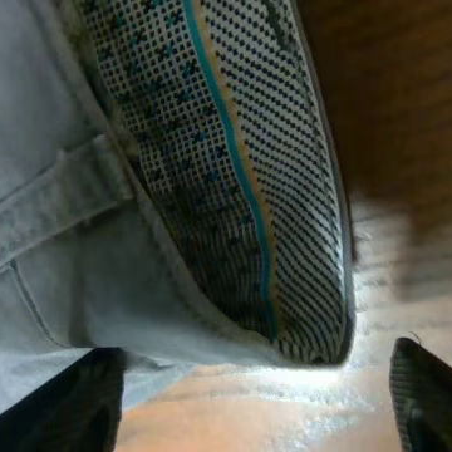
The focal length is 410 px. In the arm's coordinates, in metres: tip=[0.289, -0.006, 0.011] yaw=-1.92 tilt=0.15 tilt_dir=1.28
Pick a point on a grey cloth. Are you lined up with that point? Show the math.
Grey cloth: at (21, 269)
Going straight down, the gripper lands at: (259, 341)
Error right in the image ≈ -0.072 m
Error up in the image ≈ 0.008 m
Image right, in the arm's axes = (cos(yaw), sin(yaw)) = (cos(-1.92), sin(-1.92)) = (-0.342, -0.940)
Image up, in the arm's axes = (-sin(yaw), cos(yaw)) = (0.940, -0.342)
Move = error right × image right + error up × image up = -0.072 × (-0.342, -0.940) + 0.008 × (0.940, -0.342) = (0.032, 0.065) m
New position = tip + move = (0.289, -0.006) + (0.032, 0.065) = (0.321, 0.059) m
Distance to move = √(0.032² + 0.065²) = 0.072 m
Lined up (within 0.02 m)? 0.072 ≥ 0.02, so no
